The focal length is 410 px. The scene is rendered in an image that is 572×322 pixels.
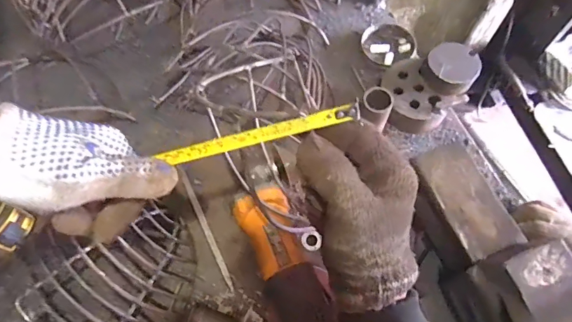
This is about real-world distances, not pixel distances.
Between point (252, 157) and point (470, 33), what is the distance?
127.1cm

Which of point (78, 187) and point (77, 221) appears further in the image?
point (77, 221)

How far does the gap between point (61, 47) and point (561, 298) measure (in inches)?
28.21

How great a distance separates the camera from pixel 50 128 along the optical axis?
27.3 cm

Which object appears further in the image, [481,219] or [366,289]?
[481,219]

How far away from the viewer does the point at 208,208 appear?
1.896 ft

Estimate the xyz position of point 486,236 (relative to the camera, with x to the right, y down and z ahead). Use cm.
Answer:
(20.7, 7.8, 42.0)

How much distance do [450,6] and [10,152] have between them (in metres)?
1.35

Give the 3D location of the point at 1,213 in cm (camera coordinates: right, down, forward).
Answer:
(-20.3, 3.7, 29.1)

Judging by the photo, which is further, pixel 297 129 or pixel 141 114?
pixel 141 114

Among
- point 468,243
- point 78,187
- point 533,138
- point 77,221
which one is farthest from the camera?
point 533,138

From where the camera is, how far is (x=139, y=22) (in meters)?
0.70

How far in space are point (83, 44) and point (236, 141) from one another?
495mm

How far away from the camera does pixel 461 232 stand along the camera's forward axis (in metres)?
0.43

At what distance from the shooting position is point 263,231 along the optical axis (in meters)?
0.50

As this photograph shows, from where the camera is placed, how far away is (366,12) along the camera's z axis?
719 millimetres

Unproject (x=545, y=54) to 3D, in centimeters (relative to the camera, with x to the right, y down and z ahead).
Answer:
(73.8, -30.4, 116.0)

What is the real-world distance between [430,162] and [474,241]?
0.10 meters

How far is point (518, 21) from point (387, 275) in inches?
45.75

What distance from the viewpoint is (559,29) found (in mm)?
1066

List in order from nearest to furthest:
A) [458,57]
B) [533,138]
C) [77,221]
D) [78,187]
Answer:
[78,187] → [77,221] → [458,57] → [533,138]

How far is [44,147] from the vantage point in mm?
261

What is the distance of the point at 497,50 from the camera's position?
1267 mm
